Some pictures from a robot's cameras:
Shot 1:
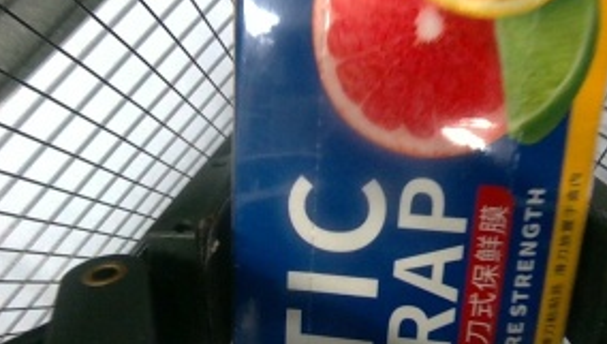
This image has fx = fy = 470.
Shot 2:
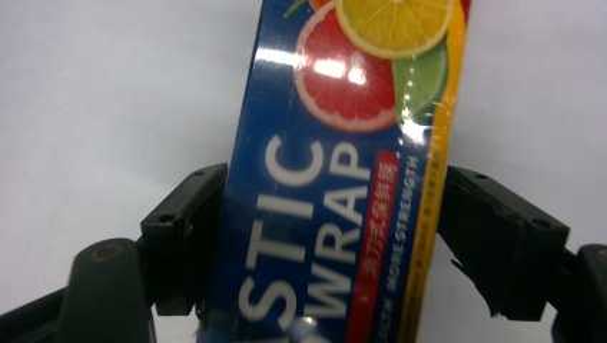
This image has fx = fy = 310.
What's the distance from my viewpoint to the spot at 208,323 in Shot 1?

6.6 cm or so.

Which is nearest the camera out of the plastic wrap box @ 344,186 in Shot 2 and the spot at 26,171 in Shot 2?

The plastic wrap box @ 344,186 in Shot 2.

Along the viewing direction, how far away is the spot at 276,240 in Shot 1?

6.1 cm from the camera.

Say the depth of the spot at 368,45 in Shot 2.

The depth is 7.8 cm.

